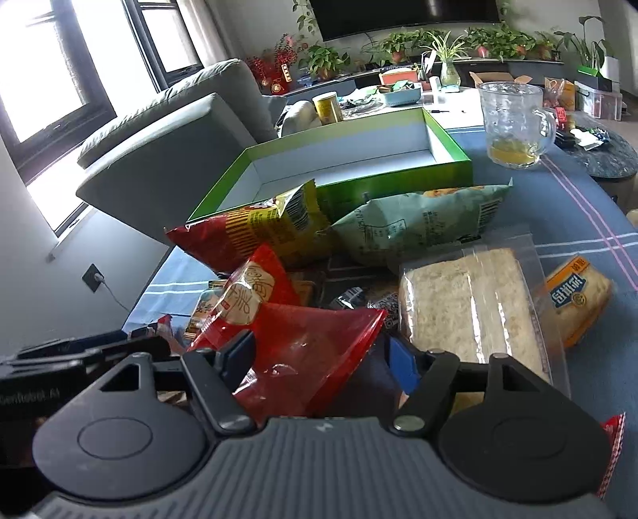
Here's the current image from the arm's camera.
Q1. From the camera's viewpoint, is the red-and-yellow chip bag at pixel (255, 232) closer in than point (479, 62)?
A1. yes

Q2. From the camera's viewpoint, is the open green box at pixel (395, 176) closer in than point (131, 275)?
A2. yes

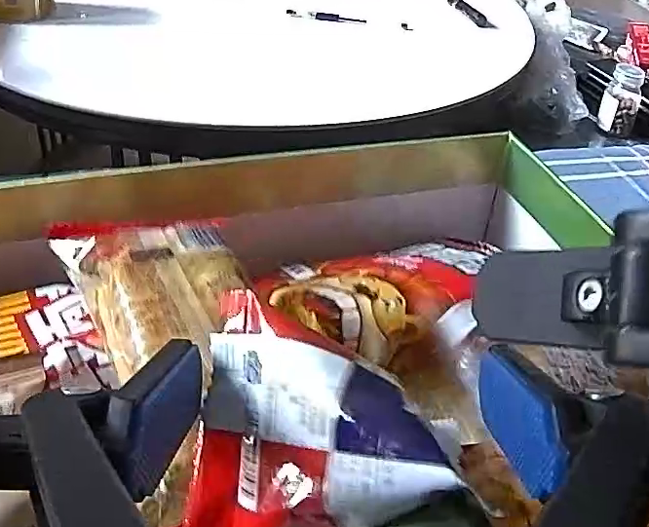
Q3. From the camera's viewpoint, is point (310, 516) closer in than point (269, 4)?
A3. yes

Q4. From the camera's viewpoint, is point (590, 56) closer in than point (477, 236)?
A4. no

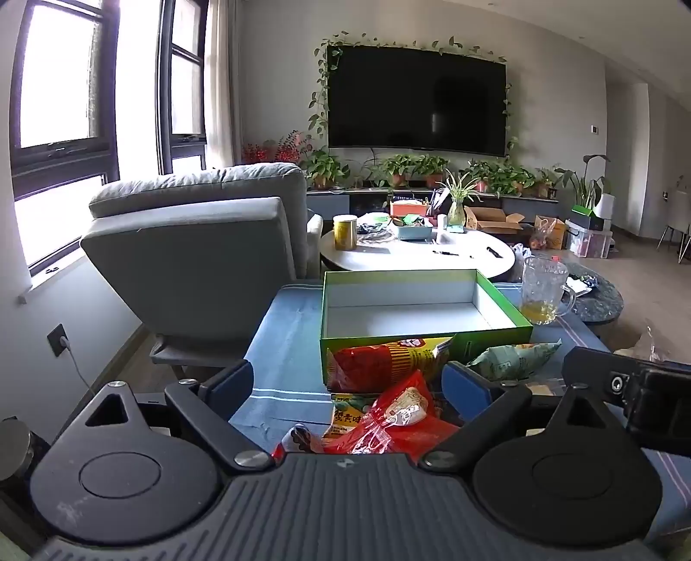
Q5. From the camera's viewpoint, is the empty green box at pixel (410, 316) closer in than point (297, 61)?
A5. yes

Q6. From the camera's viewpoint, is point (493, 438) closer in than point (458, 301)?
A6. yes

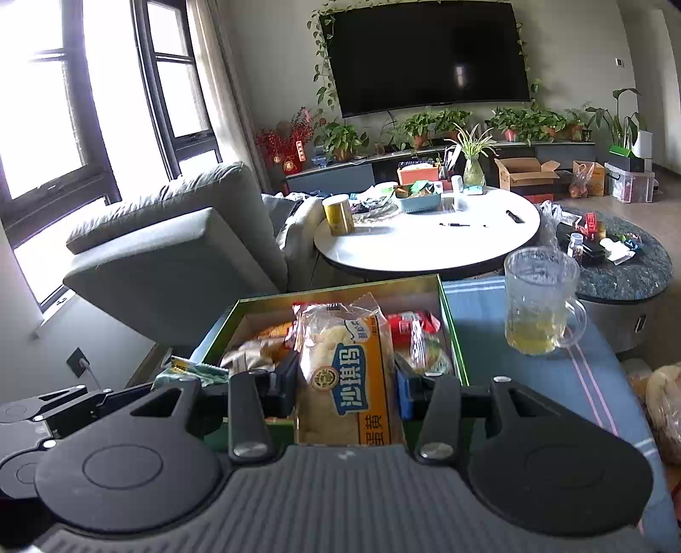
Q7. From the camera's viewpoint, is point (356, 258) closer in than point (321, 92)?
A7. yes

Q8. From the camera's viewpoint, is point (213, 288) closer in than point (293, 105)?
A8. yes

